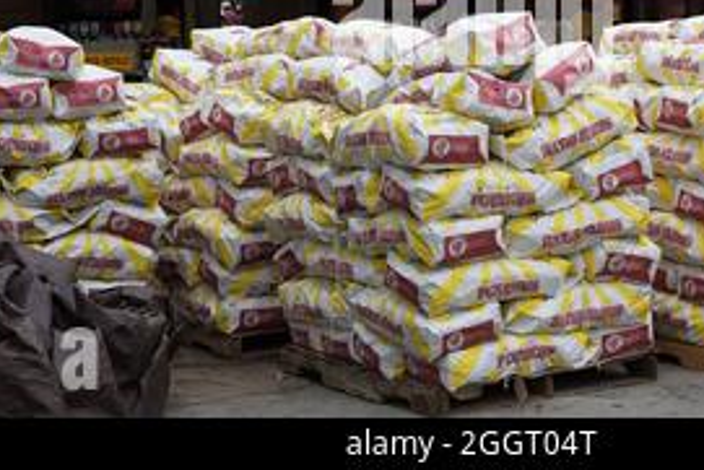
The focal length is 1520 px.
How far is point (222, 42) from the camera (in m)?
9.836
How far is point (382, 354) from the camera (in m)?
7.131
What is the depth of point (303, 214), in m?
7.762
